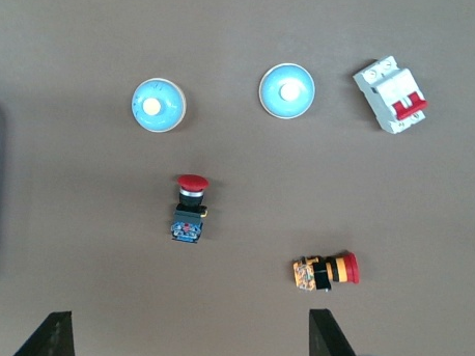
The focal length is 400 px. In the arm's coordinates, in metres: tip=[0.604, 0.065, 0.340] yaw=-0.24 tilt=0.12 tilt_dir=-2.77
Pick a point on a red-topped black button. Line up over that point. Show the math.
Red-topped black button: at (190, 182)
Going straight down, the gripper lands at: (231, 169)
Offset right in the image ≈ -0.048 m
Offset up in the image ≈ -0.012 m
Image right, in the arm's axes = (cos(yaw), sin(yaw)) = (cos(-0.24), sin(-0.24)) = (0.971, -0.238)
Image up, in the arm's axes = (-sin(yaw), cos(yaw)) = (0.238, 0.971)
Move = offset right × image right + offset up × image up = -0.048 × (0.971, -0.238) + (-0.012) × (0.238, 0.971) = (-0.049, 0.000) m
Goal = tip + move = (0.604, 0.065) + (-0.049, 0.000) = (0.555, 0.065) m
Length of the move = √((-0.049)² + 0.000²) = 0.049 m
Lined up before the move (within 0.02 m)? 0.049 ≥ 0.02, so no
